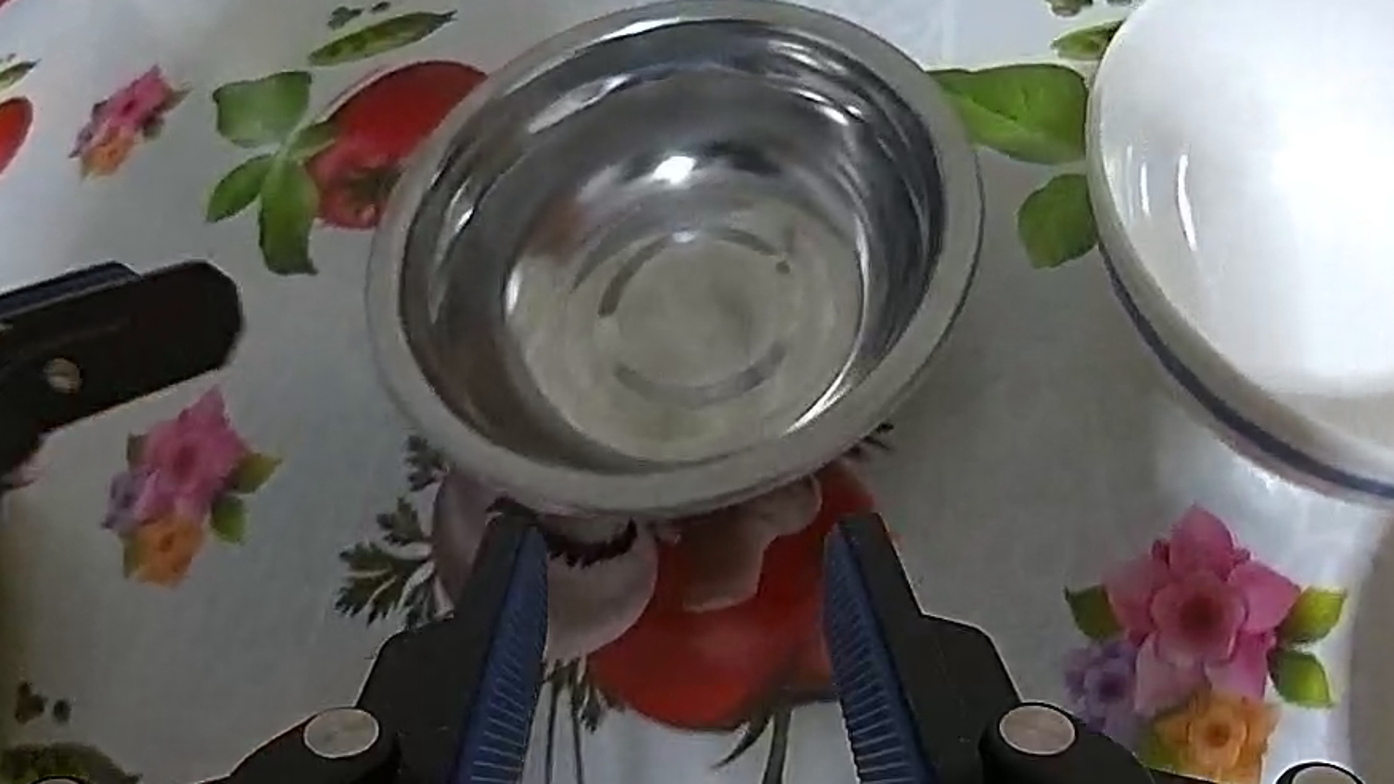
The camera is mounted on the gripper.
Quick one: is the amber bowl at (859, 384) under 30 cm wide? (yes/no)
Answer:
not in the image
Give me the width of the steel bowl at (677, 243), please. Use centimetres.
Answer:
12.5 cm
